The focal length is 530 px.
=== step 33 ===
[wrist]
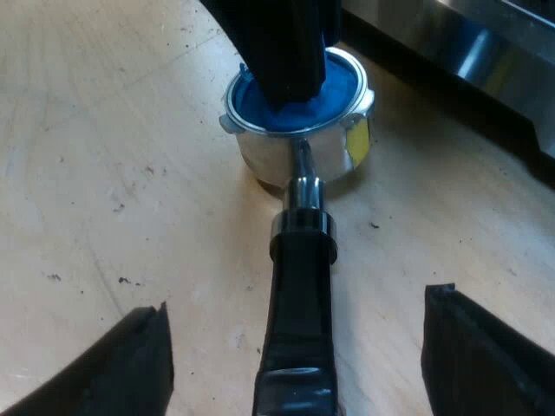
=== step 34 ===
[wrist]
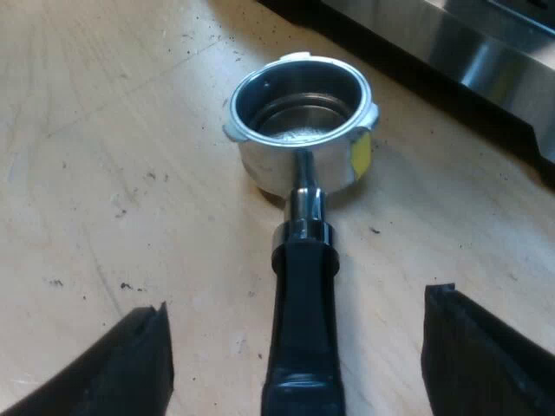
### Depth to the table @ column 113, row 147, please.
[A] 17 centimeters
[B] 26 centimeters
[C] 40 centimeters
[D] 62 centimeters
B

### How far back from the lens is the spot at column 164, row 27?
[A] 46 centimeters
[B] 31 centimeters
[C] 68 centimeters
B

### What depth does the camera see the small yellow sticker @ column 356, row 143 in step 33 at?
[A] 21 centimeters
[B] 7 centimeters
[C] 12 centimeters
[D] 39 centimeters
A

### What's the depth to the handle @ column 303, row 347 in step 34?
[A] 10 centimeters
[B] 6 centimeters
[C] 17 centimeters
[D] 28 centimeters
C

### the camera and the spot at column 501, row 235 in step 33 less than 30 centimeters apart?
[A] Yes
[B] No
A

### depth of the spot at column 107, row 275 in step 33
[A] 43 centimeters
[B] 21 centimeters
B

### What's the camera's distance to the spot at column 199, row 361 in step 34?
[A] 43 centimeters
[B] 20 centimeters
B

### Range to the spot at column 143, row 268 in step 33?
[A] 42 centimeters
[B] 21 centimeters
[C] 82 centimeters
B

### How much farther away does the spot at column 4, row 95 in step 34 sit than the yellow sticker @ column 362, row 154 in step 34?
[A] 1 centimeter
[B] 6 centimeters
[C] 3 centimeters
B

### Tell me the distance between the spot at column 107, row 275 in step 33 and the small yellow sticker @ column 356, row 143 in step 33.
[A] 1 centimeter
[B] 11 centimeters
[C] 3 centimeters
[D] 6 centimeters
B

